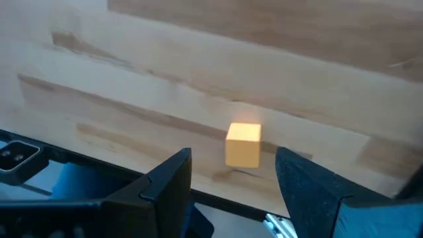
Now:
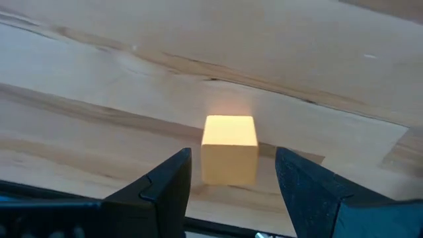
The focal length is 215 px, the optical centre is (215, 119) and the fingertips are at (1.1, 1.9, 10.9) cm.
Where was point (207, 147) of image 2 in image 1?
[228, 139]
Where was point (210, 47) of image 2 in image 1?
[235, 82]
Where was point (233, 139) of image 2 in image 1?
[246, 137]
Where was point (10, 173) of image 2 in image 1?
[105, 155]
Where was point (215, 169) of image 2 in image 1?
[233, 154]
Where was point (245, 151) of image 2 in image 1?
[251, 143]
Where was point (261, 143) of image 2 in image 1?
[264, 141]
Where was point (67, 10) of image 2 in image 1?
[154, 61]
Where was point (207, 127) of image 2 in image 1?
[230, 129]
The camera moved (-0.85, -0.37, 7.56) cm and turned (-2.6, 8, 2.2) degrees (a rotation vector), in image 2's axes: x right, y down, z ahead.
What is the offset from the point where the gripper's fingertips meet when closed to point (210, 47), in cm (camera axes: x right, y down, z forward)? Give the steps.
Match in image 1: (235, 82)
Lens distortion: small
Corrected for the turn = (235, 82) rotated by (2.6, -8, -2.2) degrees = (203, 72)
Parallax in y = 72 - 47 = 25 px
Pixels from centre = 72 - 119 = -47 px
Depth = (focal length · move down - pixels from centre · move ahead) / parallax = (215 · (-0.37) - (-47) · 7.56) / 25 = (-79.55 - (-355.32)) / 25 = 275.77 / 25 = 11.0 cm
Right of the camera = (x - centre x) · depth / focal length = (210 - 215) · 11.0 / 215 = -0.3 cm
Down from the camera = (y - centre y) · depth / focal length = (47 - 119) · 11.0 / 215 = -3.7 cm
Offset = (right, down, depth) - fingertips = (-0.3, -3.7, 11.0) - (1.1, 1.9, 10.9) = (-1.4, -5.6, 0.1) cm
Would the fingertips close on that exact spot? no
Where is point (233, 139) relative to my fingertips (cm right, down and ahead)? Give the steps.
Match in image 1: (246, 137)
Lens distortion: small
Corrected for the turn = (246, 137) rotated by (2.6, -8, -2.2) degrees = (216, 126)
Parallax in x = 216 - 233 = -17 px
Pixels from centre = 216 - 215 = 1 px
Depth = (focal length · move right - pixels from centre · move ahead) / parallax = (215 · (-0.85) - 1 · 7.56) / (-17) = (-182.75 - 7.56) / (-17) = -190.31 / (-17) = 11.2 cm
Right of the camera = (x - centre x) · depth / focal length = (233 - 215) · 11.2 / 215 = 0.9 cm
Down from the camera = (y - centre y) · depth / focal length = (139 - 119) · 11.2 / 215 = 1.0 cm
Offset = (right, down, depth) - fingertips = (0.9, 1.0, 11.2) - (1.1, 1.9, 10.9) = (-0.2, -0.9, 0.3) cm
Would the fingertips close on that exact spot? maybe
